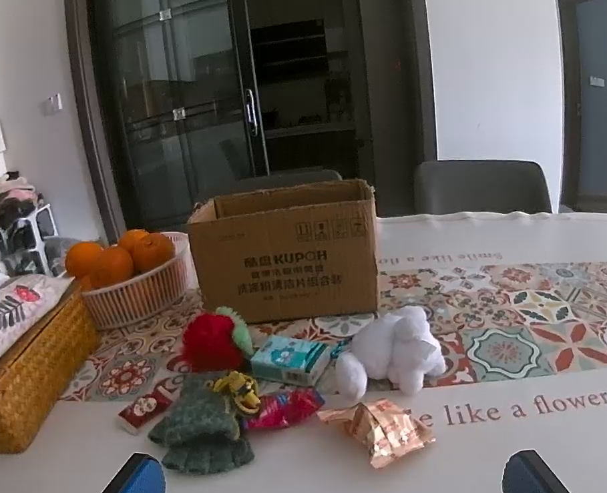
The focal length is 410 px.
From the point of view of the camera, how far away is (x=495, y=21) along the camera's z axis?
136.3 centimetres

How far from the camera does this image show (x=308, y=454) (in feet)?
0.945

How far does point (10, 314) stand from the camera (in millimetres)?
346

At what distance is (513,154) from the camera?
5.063ft

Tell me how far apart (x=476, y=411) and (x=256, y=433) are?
0.626 ft

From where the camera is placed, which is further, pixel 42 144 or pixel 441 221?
pixel 42 144

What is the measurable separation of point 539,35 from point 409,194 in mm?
970

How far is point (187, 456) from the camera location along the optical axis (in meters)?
0.287

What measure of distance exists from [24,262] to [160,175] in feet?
2.520

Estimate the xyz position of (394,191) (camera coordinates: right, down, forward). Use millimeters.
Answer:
(413, -262, 1865)

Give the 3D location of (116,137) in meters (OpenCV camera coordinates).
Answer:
(-0.854, -0.541, 1.723)

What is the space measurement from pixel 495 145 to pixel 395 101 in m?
0.474

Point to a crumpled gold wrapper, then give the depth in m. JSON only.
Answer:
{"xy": [380, 428], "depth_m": 0.273}

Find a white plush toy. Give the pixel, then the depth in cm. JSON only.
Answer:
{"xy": [393, 353], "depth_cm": 35.0}

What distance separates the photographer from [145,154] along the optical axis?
176.4 cm

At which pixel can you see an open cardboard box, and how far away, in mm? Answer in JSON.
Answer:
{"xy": [286, 258], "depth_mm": 457}

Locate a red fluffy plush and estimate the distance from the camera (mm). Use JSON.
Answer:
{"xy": [211, 339], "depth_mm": 382}

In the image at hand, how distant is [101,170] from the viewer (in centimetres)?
168.7

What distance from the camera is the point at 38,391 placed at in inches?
13.62

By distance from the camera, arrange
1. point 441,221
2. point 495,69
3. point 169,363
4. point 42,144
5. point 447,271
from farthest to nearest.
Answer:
point 42,144
point 495,69
point 441,221
point 447,271
point 169,363

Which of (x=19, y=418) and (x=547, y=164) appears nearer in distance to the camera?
(x=19, y=418)

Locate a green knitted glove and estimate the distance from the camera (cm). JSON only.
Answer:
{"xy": [201, 433], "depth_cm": 29.6}
